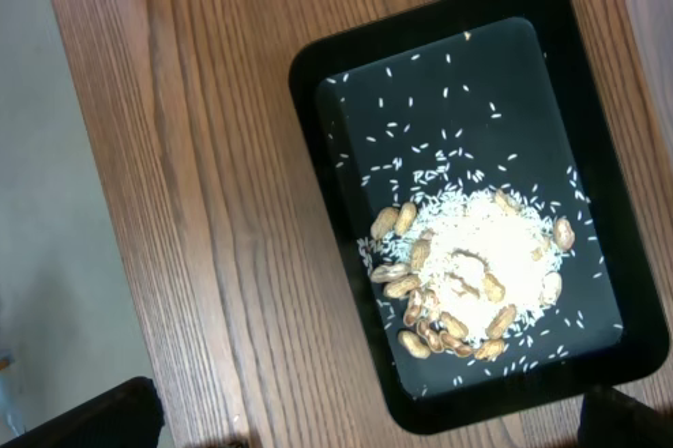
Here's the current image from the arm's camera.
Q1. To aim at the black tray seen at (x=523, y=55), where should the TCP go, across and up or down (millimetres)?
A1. 109 to the right; 56 up

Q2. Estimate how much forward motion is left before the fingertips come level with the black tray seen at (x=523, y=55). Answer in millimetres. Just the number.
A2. 274

